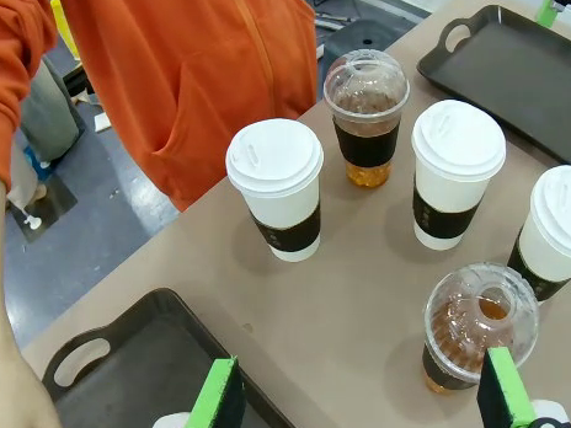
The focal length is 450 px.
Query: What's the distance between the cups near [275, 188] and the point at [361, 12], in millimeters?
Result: The vector from the cups near [275, 188] to the point at [361, 12] has a length of 2286 mm.
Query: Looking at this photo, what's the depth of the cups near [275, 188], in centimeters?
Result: The cups near [275, 188] has a depth from the camera of 39.0 cm.
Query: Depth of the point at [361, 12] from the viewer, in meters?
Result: The depth of the point at [361, 12] is 2.335 m.
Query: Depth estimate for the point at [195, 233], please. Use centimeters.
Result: The camera is separated from the point at [195, 233] by 57.0 cm.
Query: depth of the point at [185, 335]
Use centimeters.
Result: The point at [185, 335] is at a depth of 49.3 cm.
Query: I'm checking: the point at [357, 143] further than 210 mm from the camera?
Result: Yes
